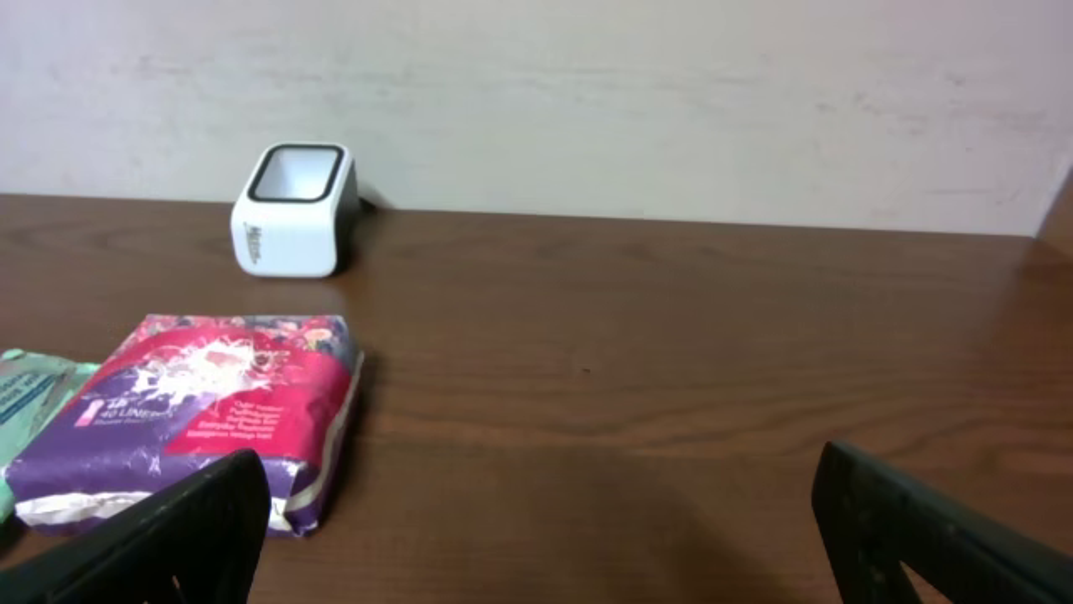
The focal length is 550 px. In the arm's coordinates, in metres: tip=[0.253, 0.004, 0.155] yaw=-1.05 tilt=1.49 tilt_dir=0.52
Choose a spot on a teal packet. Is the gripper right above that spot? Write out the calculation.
Teal packet: pixel (42, 378)
Where the gripper would land: below the picture
Offset right in the picture ≈ -0.279 m
Offset up in the picture ≈ 0.179 m
Picture right, in the arm's axes = (cos(yaw), sin(yaw)) = (cos(-1.05), sin(-1.05)) = (0.498, -0.867)
Picture up, in the arm's axes = (-sin(yaw), cos(yaw)) = (0.867, 0.498)
Move = offset right · picture right + offset up · picture up = -0.279 · (0.498, -0.867) + 0.179 · (0.867, 0.498) = (0.016, 0.331) m
New position = tip + move = (0.253, 0.004) + (0.016, 0.331) = (0.269, 0.335) m
Length of the move = √(0.016² + 0.331²) = 0.331 m
Lined up (within 0.02 m)? 0.331 ≥ 0.02, so no
